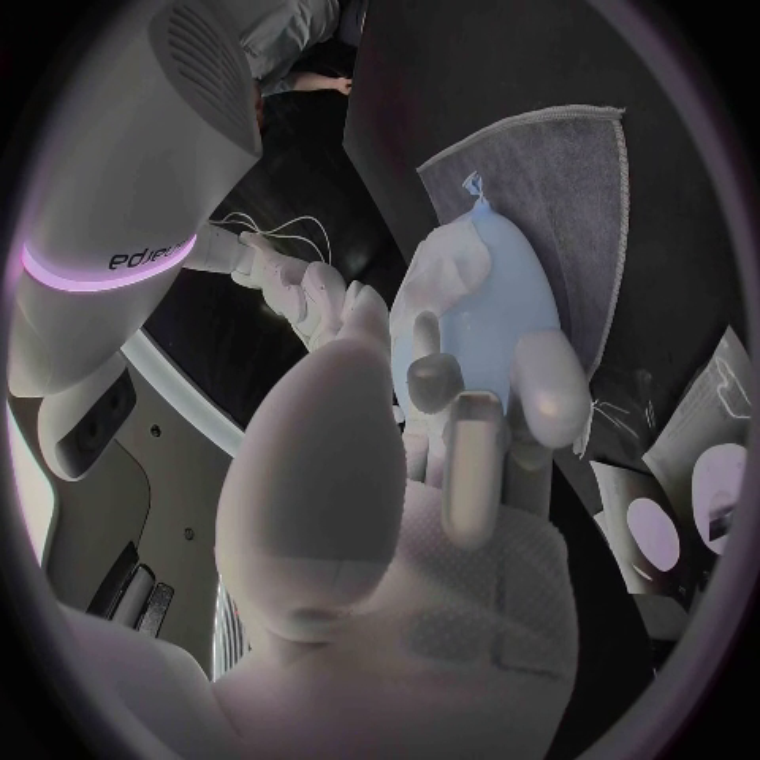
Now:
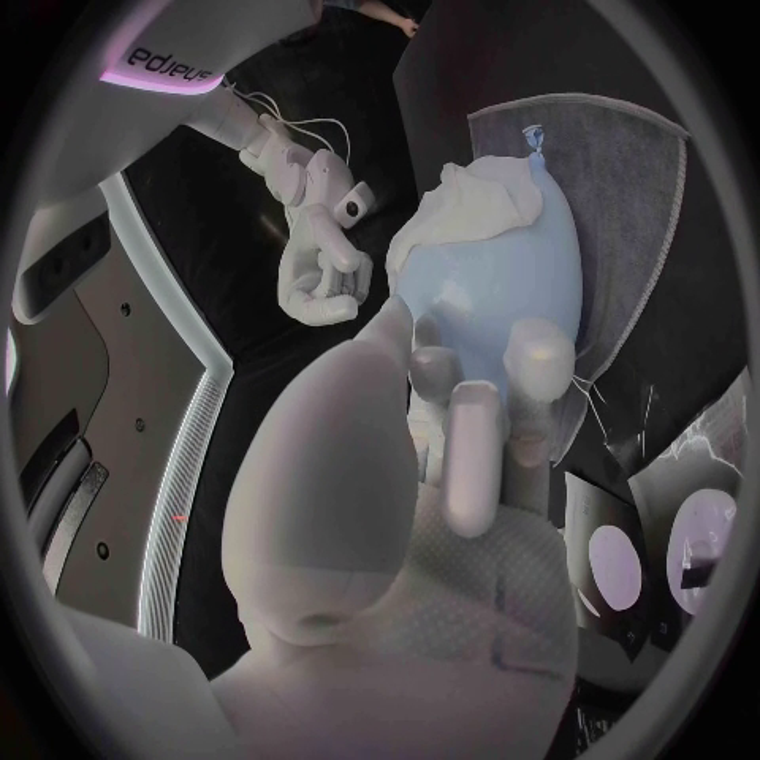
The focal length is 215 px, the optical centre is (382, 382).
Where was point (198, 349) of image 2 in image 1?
[228, 446]
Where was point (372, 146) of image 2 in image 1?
[346, 210]
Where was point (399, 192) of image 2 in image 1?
[381, 241]
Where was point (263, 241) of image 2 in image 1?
[269, 330]
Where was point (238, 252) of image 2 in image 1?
[249, 349]
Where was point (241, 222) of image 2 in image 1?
[245, 321]
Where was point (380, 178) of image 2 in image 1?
[360, 236]
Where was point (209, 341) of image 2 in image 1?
[239, 436]
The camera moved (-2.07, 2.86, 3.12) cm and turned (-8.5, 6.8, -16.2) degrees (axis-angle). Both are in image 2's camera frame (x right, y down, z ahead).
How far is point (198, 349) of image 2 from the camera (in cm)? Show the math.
In image 1: (228, 446)
Lens distortion: too large to triangulate
Depth ≈ 107.1 cm
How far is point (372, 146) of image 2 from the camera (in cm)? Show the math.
In image 1: (346, 210)
Lens distortion: too large to triangulate
Depth ≈ 76.1 cm
